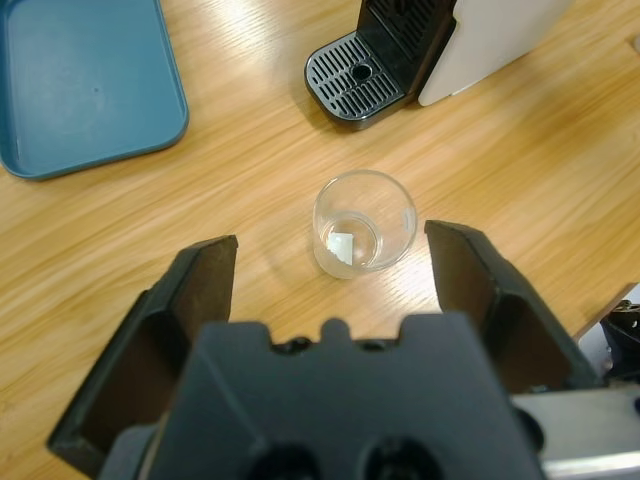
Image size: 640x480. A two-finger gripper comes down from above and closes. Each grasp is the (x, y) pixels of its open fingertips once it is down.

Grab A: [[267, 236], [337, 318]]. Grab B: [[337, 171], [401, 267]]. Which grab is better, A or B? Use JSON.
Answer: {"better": "B", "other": "misses"}

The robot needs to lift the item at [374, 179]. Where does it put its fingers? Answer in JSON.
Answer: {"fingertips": [[318, 182], [413, 253]]}

